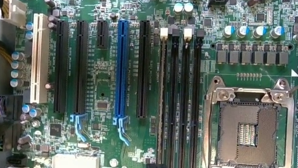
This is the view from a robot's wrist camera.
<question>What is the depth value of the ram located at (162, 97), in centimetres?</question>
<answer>20</answer>
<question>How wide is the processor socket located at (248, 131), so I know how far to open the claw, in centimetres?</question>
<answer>5</answer>
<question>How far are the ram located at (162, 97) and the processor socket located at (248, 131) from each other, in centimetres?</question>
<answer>8</answer>
